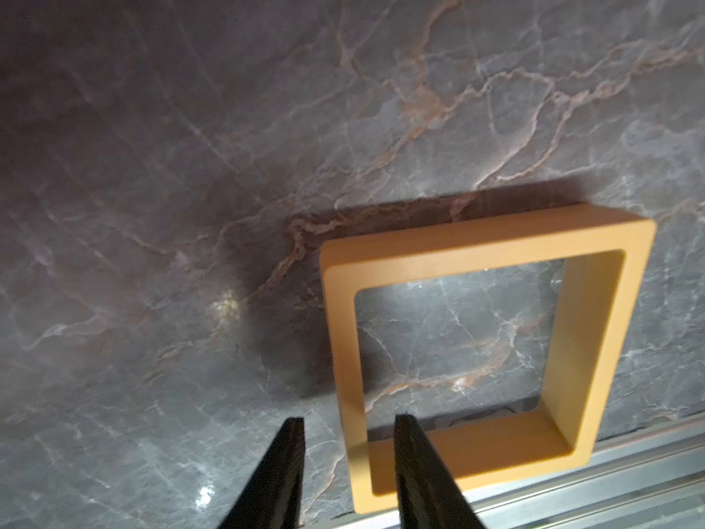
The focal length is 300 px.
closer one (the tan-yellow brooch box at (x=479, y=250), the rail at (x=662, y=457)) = tan-yellow brooch box
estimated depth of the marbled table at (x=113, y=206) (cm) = 8
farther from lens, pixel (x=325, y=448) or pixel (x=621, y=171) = pixel (x=325, y=448)
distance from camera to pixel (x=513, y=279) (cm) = 10
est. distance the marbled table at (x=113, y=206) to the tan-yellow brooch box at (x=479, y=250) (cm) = 10
